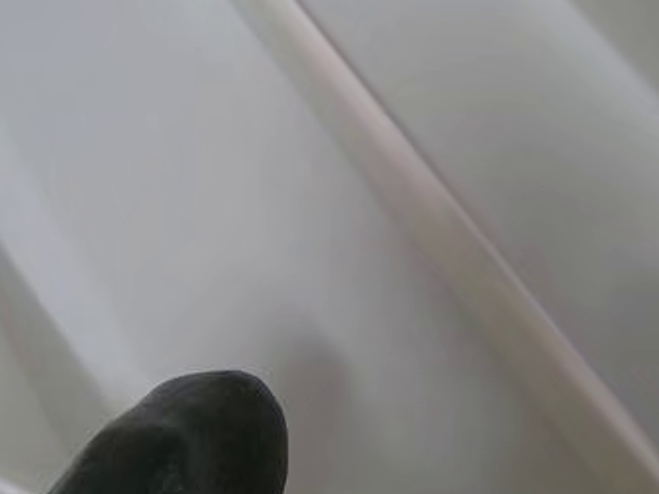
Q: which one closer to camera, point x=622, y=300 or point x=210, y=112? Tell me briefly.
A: It's point x=622, y=300.
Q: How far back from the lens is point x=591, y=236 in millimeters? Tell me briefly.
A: It's roughly 126 mm from the lens.
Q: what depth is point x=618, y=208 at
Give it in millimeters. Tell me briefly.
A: Approximately 126 mm.
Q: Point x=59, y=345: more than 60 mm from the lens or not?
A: Yes
